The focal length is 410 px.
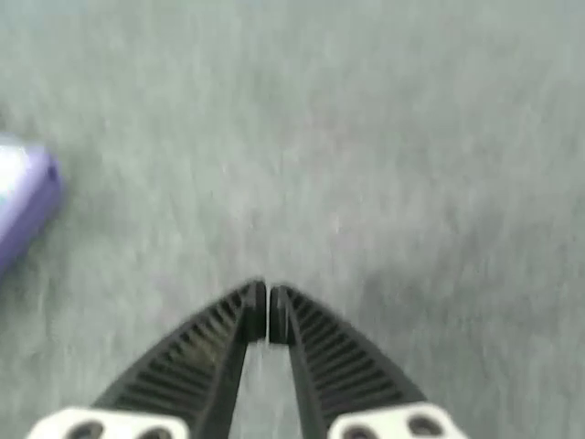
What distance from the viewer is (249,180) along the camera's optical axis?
27.6 centimetres

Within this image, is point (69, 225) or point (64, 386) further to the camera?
point (69, 225)

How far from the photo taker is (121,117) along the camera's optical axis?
0.30 m

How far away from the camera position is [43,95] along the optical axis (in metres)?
0.32

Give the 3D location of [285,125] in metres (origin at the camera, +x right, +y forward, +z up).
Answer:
(-0.012, 0.300, 0.069)

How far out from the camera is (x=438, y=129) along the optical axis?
0.30 metres

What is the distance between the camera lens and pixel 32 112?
309 millimetres

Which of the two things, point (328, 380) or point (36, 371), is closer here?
point (328, 380)

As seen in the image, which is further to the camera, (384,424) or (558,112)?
(558,112)

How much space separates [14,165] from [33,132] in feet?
0.22

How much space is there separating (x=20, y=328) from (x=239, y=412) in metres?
0.13

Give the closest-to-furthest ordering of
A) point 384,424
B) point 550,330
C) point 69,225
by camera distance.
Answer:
1. point 384,424
2. point 550,330
3. point 69,225

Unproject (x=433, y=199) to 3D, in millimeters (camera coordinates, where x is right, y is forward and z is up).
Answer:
(86, 268, 13)

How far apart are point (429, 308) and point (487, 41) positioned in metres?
0.24

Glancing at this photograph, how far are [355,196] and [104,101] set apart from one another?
0.668 feet

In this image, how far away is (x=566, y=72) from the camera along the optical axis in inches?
12.77

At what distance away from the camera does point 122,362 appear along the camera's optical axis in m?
0.22

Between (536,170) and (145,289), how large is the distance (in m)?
0.26

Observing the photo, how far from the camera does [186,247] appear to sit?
25.2 cm

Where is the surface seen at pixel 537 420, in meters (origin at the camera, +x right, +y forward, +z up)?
(0.117, 0.205, -0.100)

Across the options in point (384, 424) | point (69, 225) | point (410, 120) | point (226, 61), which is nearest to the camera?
point (384, 424)

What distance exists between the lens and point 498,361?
21.9 cm

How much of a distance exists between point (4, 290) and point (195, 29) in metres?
0.25
